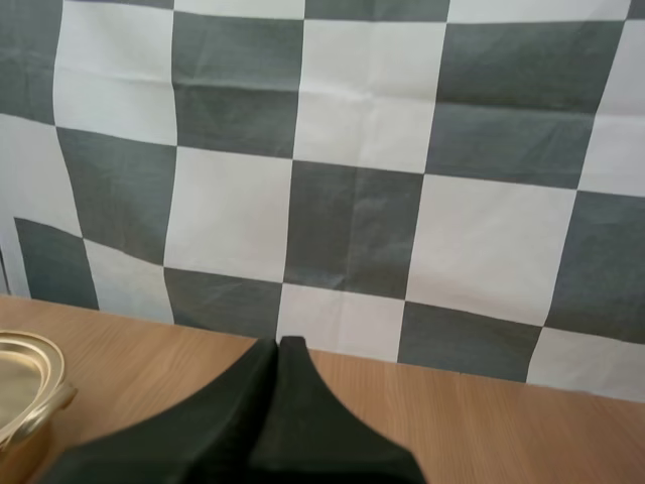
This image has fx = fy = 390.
Distance of the surface at (198,247) from camera < 100 cm?
[A] Yes
[B] No
-> [A]
I'd like the distance from the camera to the surface at (297,261).
[A] 49.9 cm
[B] 25.8 cm
[C] 13.3 cm
-> [A]
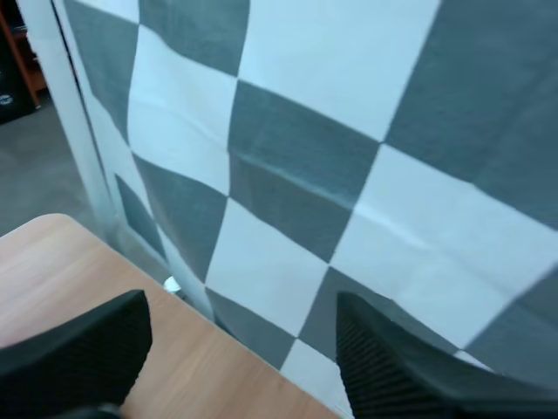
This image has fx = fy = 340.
Distance of the surface at (17,142) from camera < 80 cm?
[A] No
[B] Yes
-> [A]
I'd like the distance from the camera to the surface at (233,30).
[A] 32.1 cm
[B] 68.6 cm
[C] 15.0 cm
-> [A]
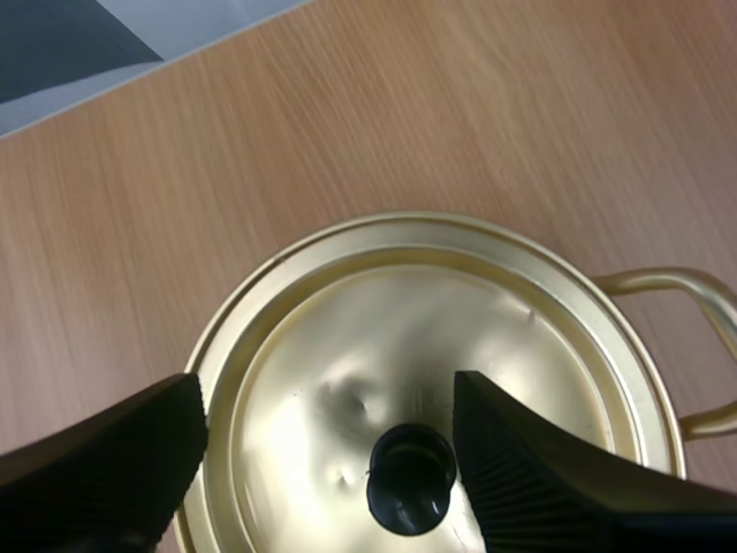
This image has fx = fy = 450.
Distance of the surface at (153,165) from camera < 60 cm?
[A] Yes
[B] No
-> [A]
I'd like the distance from the camera to the surface at (161,513).
[A] 4.5 cm
[B] 9.4 cm
[C] 41.6 cm
[D] 19.8 cm
-> [B]
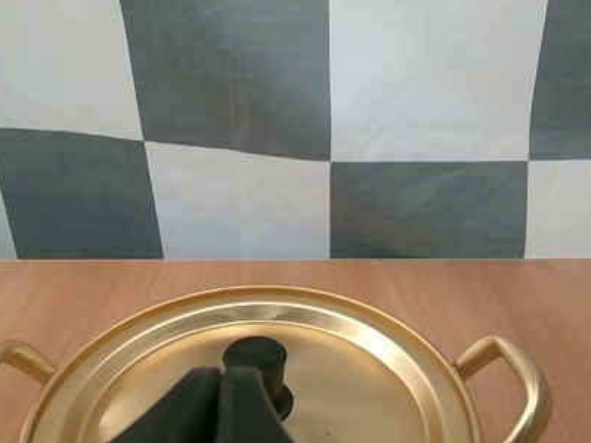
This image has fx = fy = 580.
Distance of the surface at (133,47) from camera < 30 cm?
[A] Yes
[B] No
-> [B]
I'd like the distance from the camera to the surface at (575,439).
[A] 17.4 cm
[B] 29.4 cm
-> [B]
